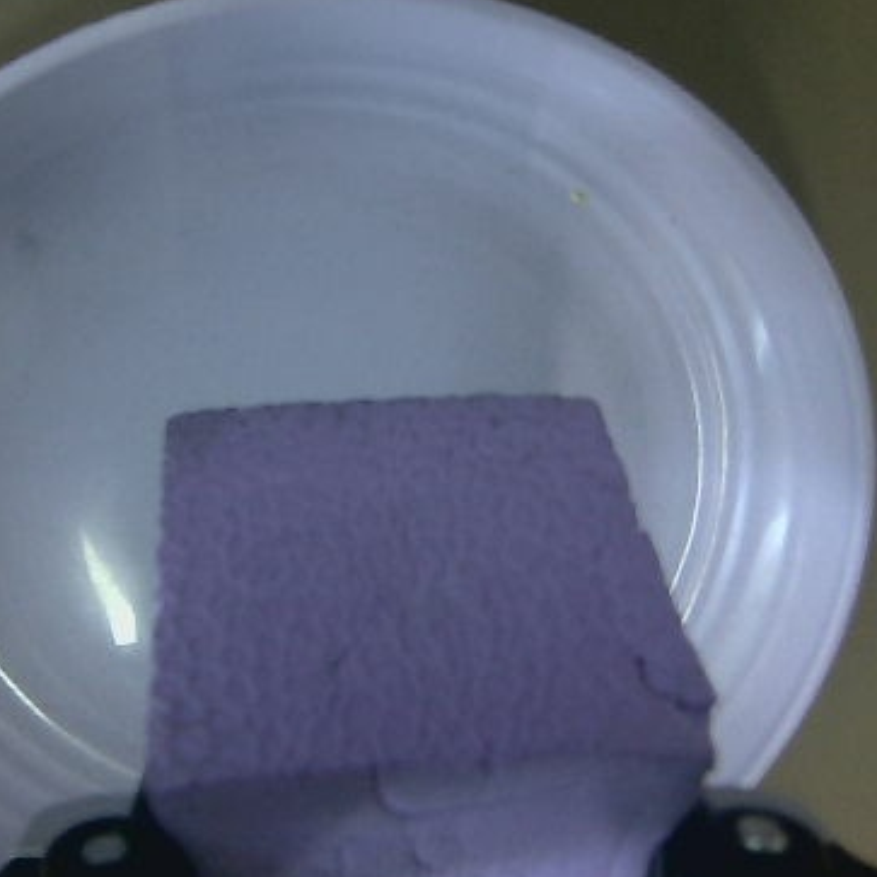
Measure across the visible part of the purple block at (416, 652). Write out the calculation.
True size ≈ 5.6 cm
Edge pixels: (155, 652), (692, 652)
Apparent size = 692 - 155 = 537 px
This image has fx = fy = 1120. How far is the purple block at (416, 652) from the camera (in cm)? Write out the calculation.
Distance from the camera = focal length × true size / apparent size = 1120 × 5.6 / 537 = 11.7 cm
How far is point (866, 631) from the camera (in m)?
0.246
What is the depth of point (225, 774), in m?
0.107
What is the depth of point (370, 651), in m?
0.117
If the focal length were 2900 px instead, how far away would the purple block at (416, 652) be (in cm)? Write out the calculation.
Distance from the camera = focal length × true size / apparent size = 2900 × 5.6 / 537 = 30.2 cm
